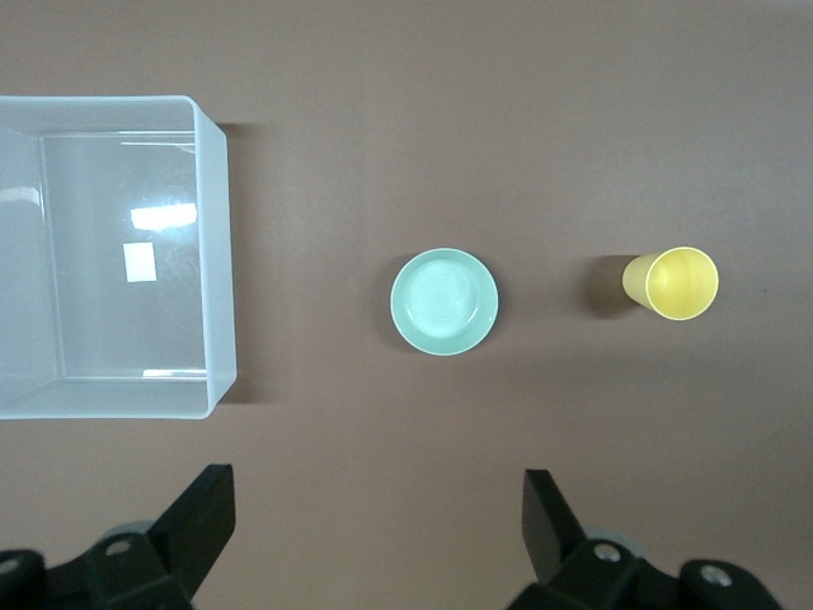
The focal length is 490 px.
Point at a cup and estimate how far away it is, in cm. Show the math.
Location: (678, 282)
Edge pixels: (670, 249), (670, 319)
Span in pixels = 319 - 249 = 70 px
Physical span ≈ 7.6 cm
Depth = focal length × physical span / span in pixels = 490 × 7.6 / 70 = 53.2 cm
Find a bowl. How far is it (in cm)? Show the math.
Location: (445, 300)
Edge pixels: (390, 301), (499, 301)
Span in pixels = 499 - 390 = 109 px
Physical span ≈ 12.8 cm
Depth = focal length × physical span / span in pixels = 490 × 12.8 / 109 = 57.5 cm
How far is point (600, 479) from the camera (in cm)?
62.1
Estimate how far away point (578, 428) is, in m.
0.61
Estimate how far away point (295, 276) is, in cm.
58.9
